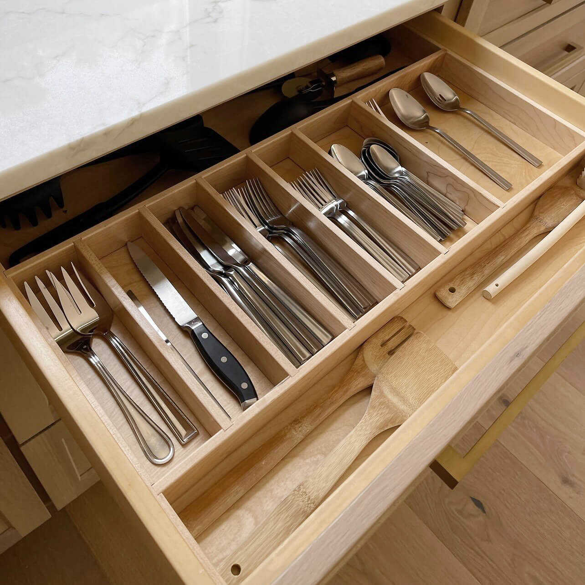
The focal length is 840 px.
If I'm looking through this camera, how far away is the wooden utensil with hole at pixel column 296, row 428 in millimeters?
782 mm

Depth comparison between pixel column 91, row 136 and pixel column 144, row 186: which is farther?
pixel column 144, row 186

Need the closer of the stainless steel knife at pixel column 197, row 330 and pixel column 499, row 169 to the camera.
the stainless steel knife at pixel column 197, row 330

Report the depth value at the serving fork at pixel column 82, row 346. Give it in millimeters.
784 mm

